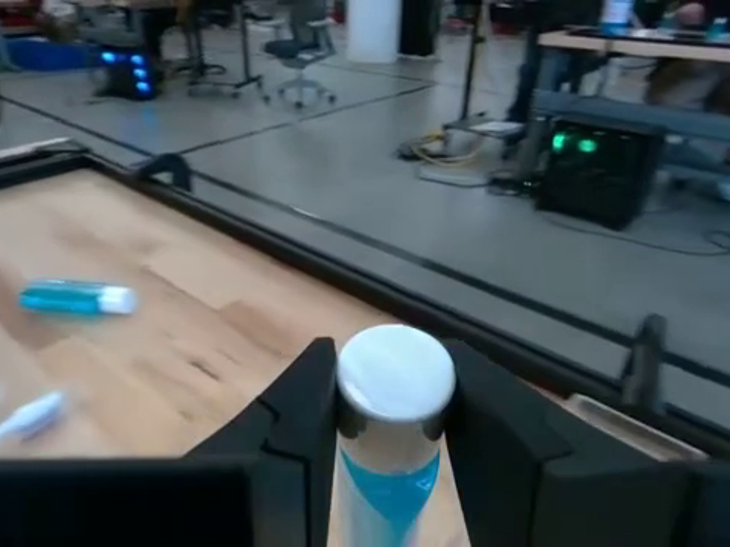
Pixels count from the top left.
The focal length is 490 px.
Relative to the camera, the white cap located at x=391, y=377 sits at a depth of 0.1 m.
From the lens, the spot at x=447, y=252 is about 2.3 m away.
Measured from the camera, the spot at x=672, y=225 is 2.6 m away.
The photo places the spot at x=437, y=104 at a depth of 4.7 m.
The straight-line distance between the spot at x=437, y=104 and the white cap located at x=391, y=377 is 5.0 m.
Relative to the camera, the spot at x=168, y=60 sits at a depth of 5.2 m.
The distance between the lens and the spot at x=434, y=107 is 4.6 m.
